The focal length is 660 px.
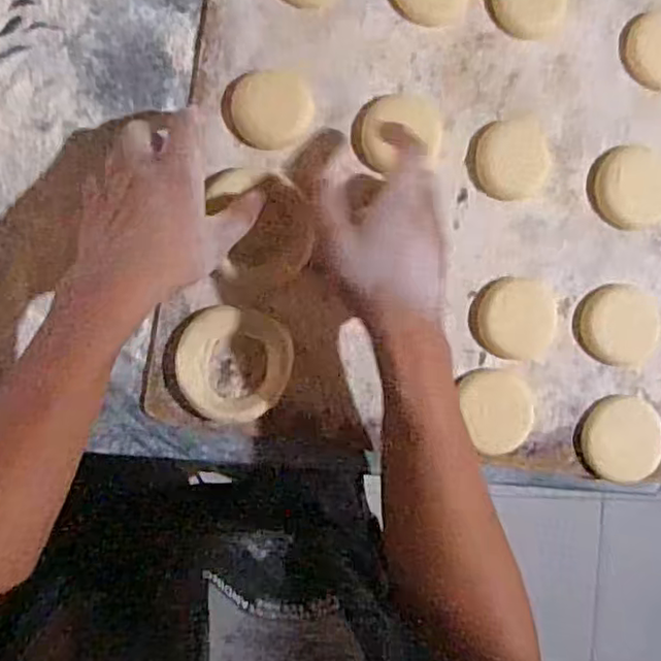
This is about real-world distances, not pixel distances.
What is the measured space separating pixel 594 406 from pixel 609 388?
0.020m

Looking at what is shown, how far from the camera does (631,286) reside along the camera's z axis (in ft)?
1.702

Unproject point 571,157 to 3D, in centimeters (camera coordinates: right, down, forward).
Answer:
(18.9, -13.5, 51.2)

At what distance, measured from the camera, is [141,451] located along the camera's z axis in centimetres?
46.9

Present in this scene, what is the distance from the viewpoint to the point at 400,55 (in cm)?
48.9

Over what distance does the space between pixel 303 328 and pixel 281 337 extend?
1.8cm

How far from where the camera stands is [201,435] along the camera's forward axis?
18.78 inches

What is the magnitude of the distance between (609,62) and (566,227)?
136mm

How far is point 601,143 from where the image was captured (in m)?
0.513

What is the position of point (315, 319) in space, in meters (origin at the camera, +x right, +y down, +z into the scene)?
(-0.011, -0.008, 0.482)

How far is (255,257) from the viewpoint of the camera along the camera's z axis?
465 millimetres

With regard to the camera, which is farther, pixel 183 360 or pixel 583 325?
pixel 583 325

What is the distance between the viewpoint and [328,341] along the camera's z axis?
48.5 cm

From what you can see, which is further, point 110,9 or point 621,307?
point 621,307

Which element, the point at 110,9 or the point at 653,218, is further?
the point at 653,218

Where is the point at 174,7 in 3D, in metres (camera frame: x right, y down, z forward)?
(-0.112, -0.233, 0.464)

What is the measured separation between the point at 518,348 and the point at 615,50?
0.825 ft

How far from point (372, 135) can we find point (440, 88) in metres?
0.073

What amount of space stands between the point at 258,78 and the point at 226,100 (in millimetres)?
29

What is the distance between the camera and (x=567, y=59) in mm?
510

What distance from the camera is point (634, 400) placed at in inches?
20.35
